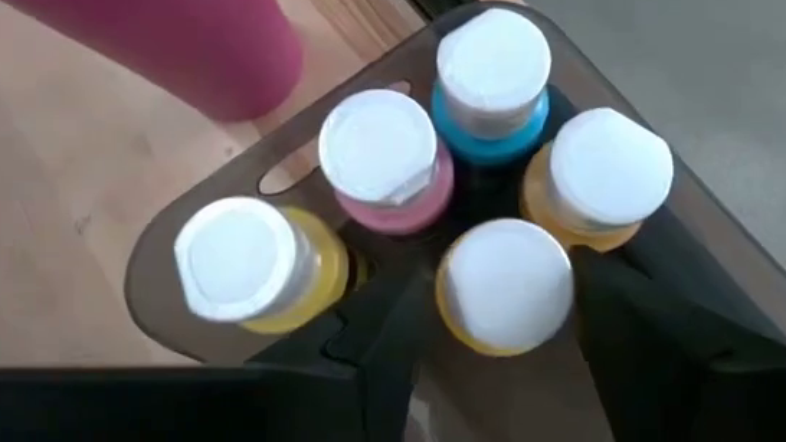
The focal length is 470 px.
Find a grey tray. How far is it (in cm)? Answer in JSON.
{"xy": [711, 282], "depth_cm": 17.8}
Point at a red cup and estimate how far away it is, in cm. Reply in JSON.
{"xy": [148, 10], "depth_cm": 13.7}
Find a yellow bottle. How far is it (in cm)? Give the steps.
Location: (504, 288)
Endpoints: (435, 287), (573, 287)
Apparent size = 573 − 435 = 138 px
Real size ≈ 2.9 cm
Depth = focal length × real size ÷ apparent size = 470 × 2.9 ÷ 138 = 9.9 cm
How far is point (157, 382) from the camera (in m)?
0.034
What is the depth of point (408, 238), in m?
0.141
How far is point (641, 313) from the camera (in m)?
0.073
